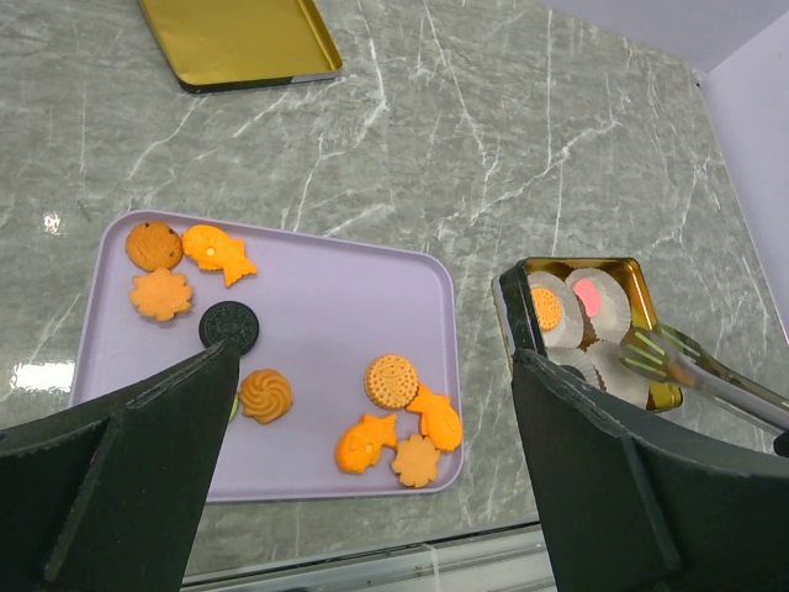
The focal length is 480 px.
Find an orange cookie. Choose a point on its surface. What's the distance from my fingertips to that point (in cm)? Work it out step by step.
Where the fingertips would meet: at (373, 356), depth ≈ 14.9 cm
Orange cookie: at (154, 247), depth ≈ 37.9 cm
Forward = object depth - fingertip depth = 37.9 - 14.9 = 23.0 cm
Right of the fingertips ≈ -18.2 cm
Down from the fingertips ≈ -5.9 cm
Straight-line distance = √(forward² + right² + down²) = √(23.0² + (-18.2)² + (-5.9)²) = 29.9 cm
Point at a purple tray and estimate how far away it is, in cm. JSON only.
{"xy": [335, 302], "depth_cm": 43.6}
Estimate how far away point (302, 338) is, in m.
0.41
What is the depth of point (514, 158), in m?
0.60
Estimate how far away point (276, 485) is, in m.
0.37
